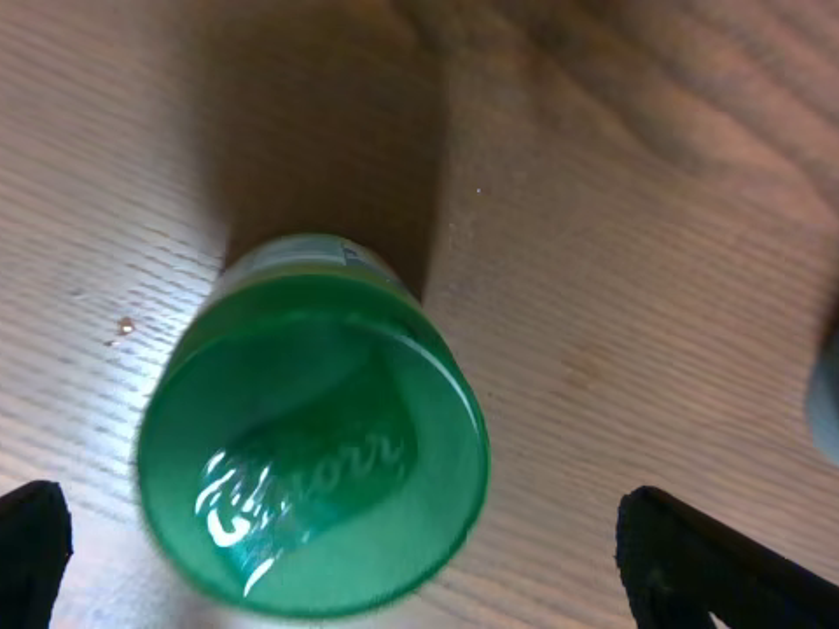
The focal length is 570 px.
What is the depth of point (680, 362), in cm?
19.7
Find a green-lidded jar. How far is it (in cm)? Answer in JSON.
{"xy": [312, 451], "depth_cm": 10.4}
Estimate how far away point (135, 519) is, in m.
0.199
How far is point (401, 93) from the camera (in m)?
0.166
